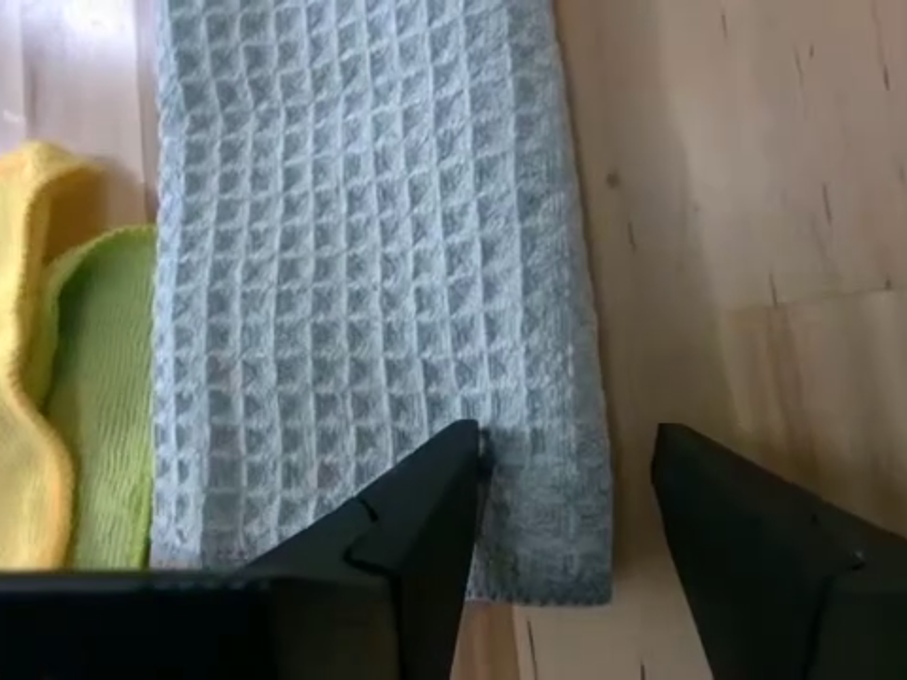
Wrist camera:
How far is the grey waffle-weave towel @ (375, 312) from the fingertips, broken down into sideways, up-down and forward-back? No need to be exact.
4 cm to the left, 2 cm up, 1 cm forward
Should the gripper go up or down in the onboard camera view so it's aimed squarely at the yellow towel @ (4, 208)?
up
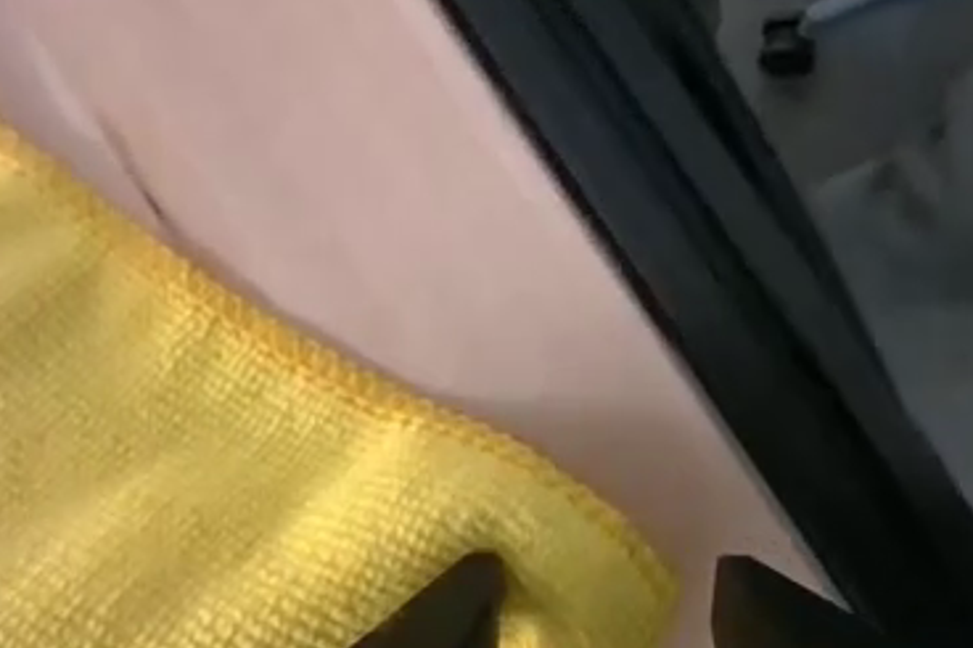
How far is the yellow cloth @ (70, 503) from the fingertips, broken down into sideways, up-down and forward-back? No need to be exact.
8 cm to the left, 1 cm up, 1 cm forward
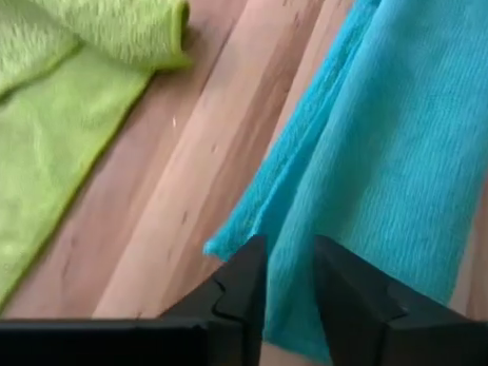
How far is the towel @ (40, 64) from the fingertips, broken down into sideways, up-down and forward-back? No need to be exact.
14 cm to the left, 6 cm up, 11 cm forward
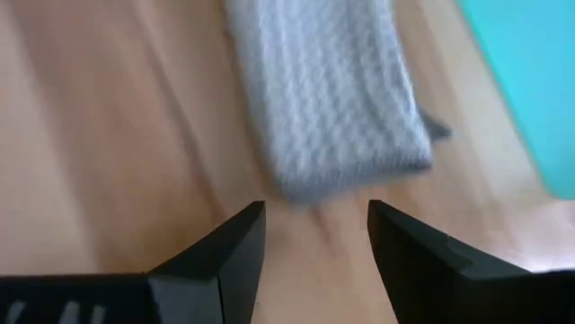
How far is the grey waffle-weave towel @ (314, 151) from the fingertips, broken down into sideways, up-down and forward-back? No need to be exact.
0 cm to the left, 2 cm up, 2 cm forward
